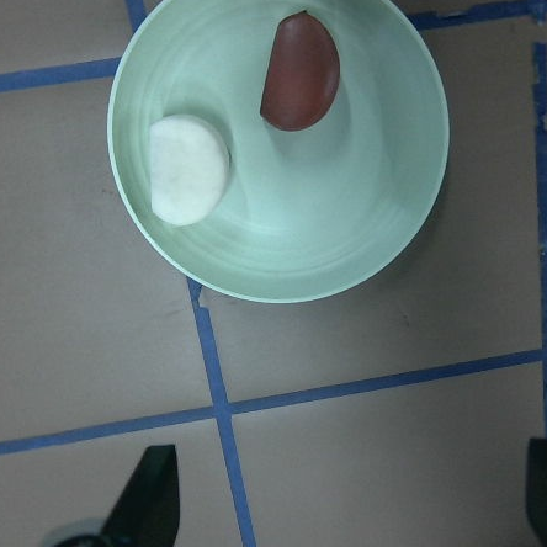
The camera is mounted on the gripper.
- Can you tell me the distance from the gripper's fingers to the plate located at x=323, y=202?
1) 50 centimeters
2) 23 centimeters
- 2
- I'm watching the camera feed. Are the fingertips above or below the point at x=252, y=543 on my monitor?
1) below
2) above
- 2
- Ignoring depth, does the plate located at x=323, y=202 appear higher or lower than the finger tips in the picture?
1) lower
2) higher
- 2
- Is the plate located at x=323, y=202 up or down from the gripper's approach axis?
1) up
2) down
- 1
